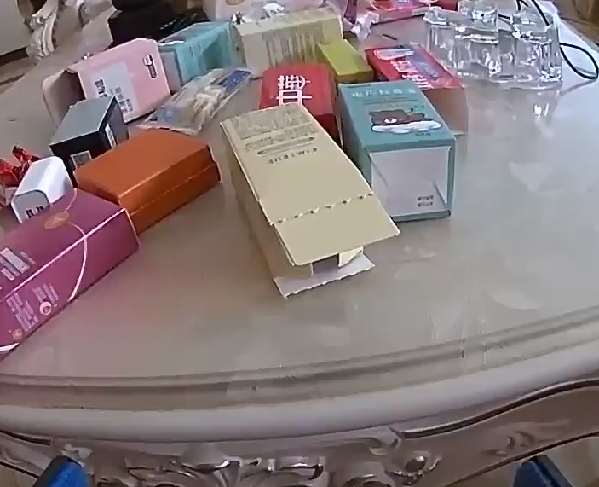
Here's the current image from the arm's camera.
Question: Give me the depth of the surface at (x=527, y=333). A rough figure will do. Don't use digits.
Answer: Two hundred one millimetres

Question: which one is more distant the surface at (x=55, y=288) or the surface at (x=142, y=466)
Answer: The surface at (x=142, y=466)

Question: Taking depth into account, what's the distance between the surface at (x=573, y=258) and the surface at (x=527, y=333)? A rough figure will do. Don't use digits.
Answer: Fifty-eight millimetres

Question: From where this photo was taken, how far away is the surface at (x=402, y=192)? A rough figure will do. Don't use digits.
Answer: Two hundred fifty-four millimetres

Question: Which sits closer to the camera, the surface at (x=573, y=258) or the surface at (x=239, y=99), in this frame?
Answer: The surface at (x=573, y=258)

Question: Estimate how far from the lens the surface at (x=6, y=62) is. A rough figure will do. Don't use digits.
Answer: Three thousand ninety-four millimetres

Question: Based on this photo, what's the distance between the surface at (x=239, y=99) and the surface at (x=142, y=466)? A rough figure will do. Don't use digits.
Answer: Two hundred ninety-nine millimetres

